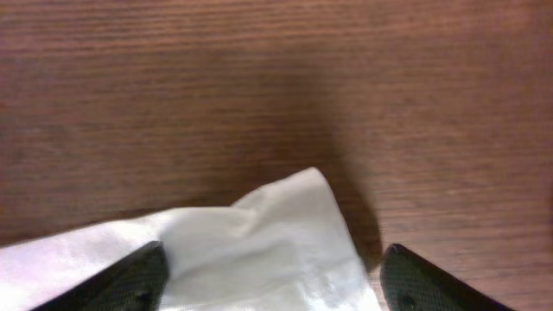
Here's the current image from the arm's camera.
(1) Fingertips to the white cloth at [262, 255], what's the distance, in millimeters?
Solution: Roughly 7mm.
